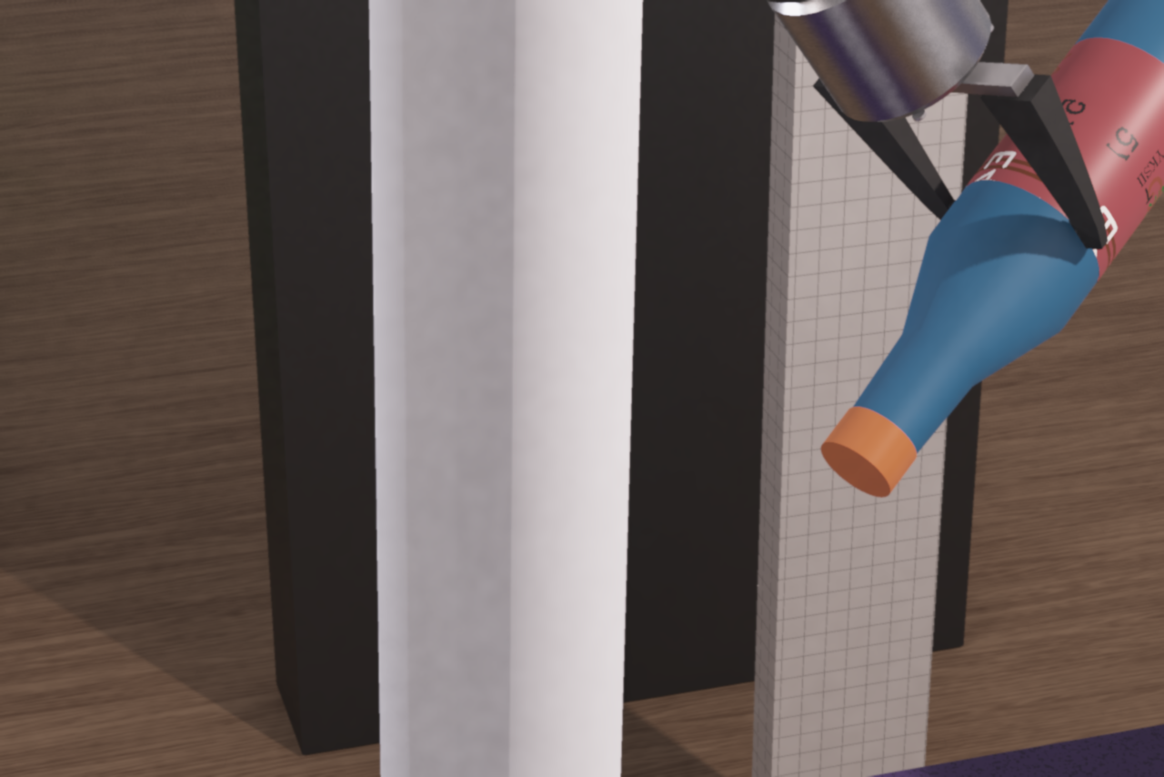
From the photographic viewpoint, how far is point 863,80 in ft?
3.024

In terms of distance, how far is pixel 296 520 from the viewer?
2503mm

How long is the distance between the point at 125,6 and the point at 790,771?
9.380 feet

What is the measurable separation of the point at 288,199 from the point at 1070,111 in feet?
4.747

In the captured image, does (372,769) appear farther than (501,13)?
Yes

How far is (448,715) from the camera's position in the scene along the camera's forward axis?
0.731 meters

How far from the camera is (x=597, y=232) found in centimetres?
68.2

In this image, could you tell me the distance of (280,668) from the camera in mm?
2687

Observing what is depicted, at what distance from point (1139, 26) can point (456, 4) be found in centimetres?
42.8

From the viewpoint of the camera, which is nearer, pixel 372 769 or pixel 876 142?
pixel 876 142

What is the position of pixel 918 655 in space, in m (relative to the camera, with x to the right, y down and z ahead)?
(0.282, 0.224, 2.245)

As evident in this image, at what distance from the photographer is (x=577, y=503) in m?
0.710

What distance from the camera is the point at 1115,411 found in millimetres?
3293

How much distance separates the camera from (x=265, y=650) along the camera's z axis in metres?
2.796

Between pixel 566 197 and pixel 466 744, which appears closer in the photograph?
pixel 566 197

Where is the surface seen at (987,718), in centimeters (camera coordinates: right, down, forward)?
(40.5, 33.0, 267.7)

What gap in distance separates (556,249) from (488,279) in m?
0.019
